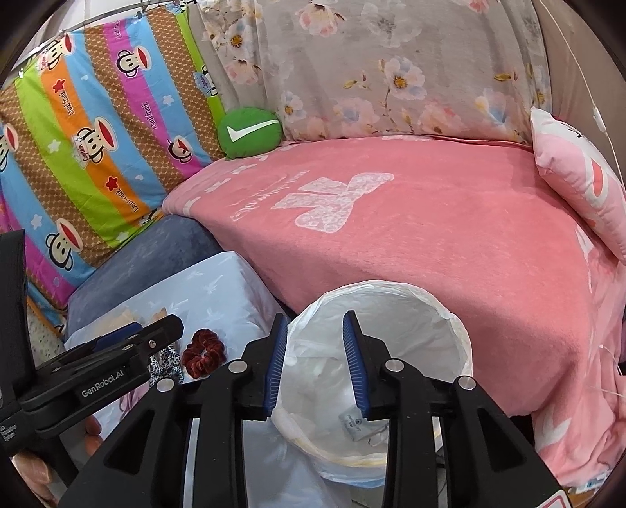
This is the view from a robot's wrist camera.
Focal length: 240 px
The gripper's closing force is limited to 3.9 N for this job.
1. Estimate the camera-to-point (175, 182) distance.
1014 millimetres
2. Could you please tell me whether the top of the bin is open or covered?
Open at the top
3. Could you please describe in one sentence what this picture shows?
Black robot grippers are in front of a bedroom scene with a bed under a pink blanket, a bin with a white bag in it, a light blue covered surface and a colourful monkey-print fabric.
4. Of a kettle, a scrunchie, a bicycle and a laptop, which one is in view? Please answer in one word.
Scrunchie
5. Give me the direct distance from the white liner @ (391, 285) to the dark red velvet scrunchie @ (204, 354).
285 millimetres
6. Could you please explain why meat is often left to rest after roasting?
Resting lets the juices settle back through the meat, so less is lost when it is carved.
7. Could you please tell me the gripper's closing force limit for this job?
3.9 N
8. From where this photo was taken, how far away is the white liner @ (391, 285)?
330 millimetres
